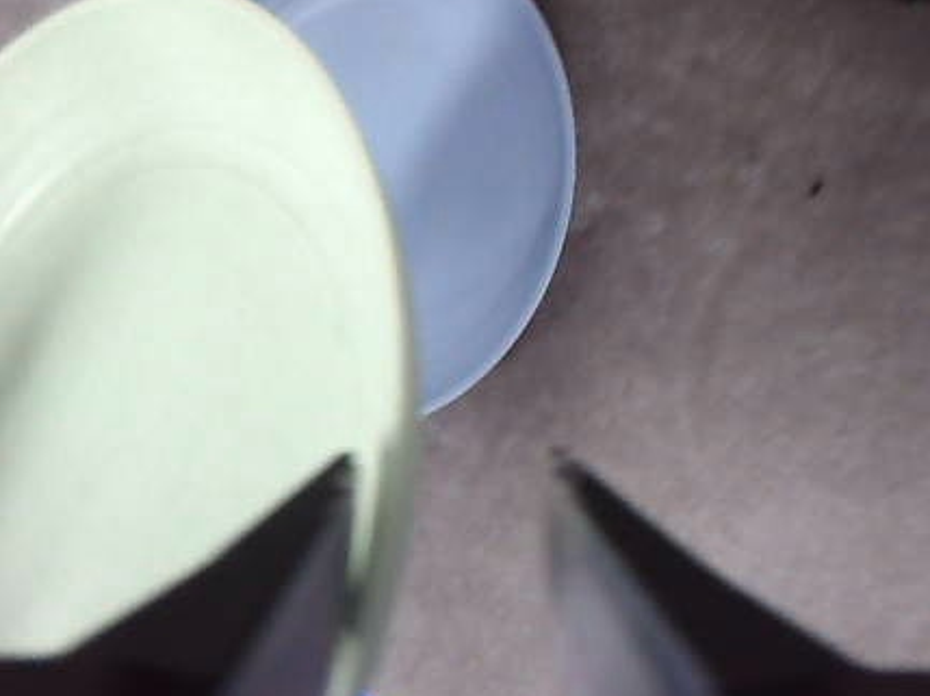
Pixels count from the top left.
Tell the distance of the fingers tips to the green plate near (118, 313).
=> 93 mm
Tell the distance of the fingers tips to the blue plate near (432, 40).
=> 280 mm
